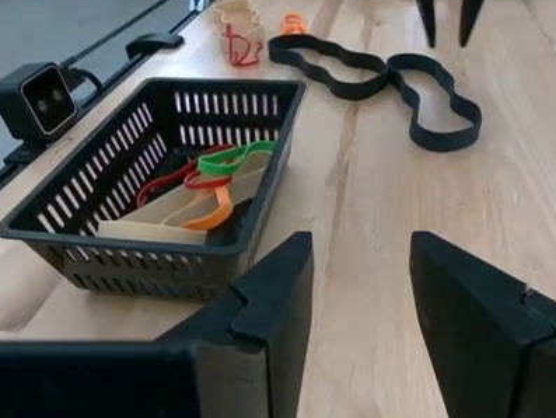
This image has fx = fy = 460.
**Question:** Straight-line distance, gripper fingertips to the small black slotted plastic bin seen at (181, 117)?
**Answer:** 238 millimetres

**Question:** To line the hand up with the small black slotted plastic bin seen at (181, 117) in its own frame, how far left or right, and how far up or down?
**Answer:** left by 104 millimetres, down by 22 millimetres

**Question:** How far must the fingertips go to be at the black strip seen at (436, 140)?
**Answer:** 224 millimetres

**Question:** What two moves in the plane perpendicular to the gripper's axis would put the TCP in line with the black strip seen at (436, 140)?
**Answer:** right by 73 millimetres, down by 38 millimetres

